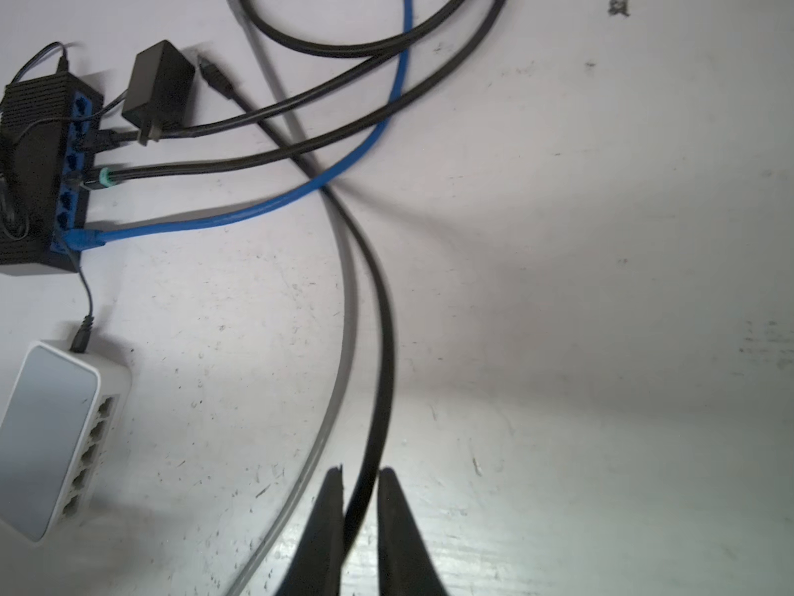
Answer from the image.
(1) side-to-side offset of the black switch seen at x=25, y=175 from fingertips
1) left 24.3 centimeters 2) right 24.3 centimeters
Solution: 1)
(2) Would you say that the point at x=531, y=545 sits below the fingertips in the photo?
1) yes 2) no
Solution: 1)
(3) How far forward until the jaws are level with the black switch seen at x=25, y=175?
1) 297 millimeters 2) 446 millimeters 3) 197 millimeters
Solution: 3)
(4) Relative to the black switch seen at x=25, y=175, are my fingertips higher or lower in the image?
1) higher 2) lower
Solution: 2)
